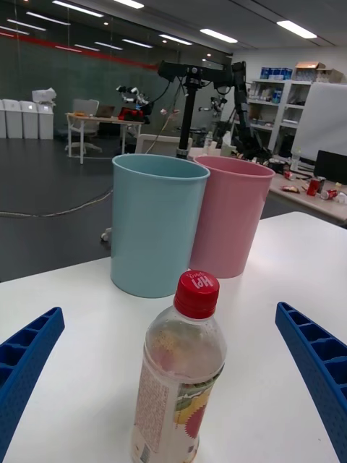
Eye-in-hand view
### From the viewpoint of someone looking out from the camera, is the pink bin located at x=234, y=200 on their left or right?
right

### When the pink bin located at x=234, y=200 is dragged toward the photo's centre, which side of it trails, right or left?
right

